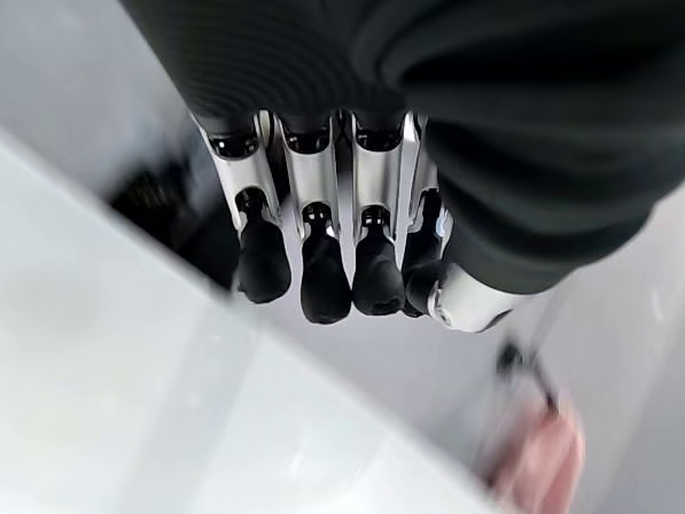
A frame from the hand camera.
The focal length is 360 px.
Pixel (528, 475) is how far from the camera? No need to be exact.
around 0.62 m
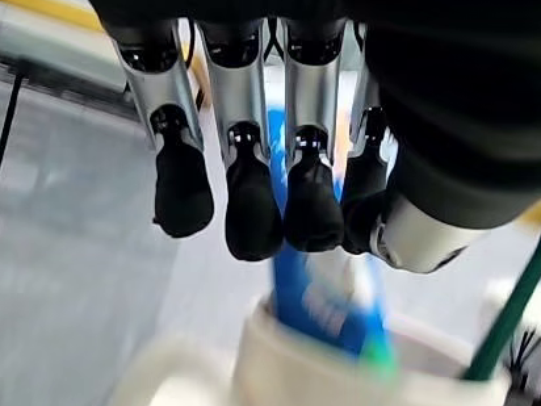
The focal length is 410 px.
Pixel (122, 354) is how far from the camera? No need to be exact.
around 0.40 m
